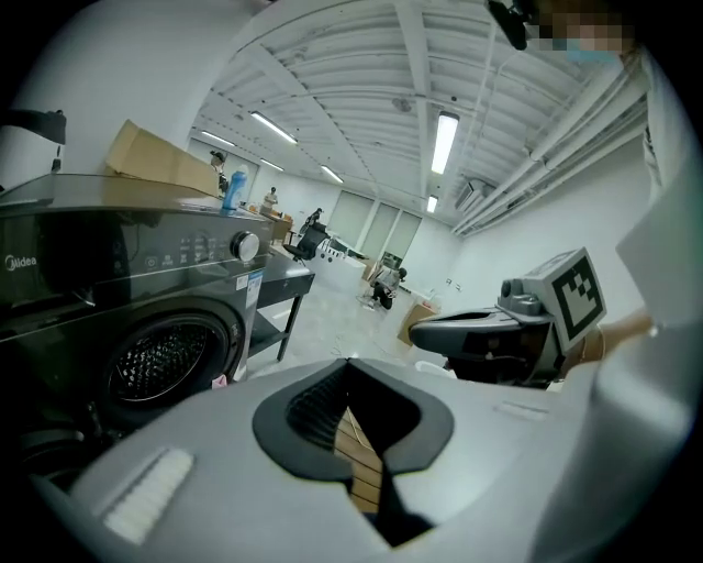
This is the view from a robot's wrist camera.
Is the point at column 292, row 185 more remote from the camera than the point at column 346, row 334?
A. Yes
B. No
A

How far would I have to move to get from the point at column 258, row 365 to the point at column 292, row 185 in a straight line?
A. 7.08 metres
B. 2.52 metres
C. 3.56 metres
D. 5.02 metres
D

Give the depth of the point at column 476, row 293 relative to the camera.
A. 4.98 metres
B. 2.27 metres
B

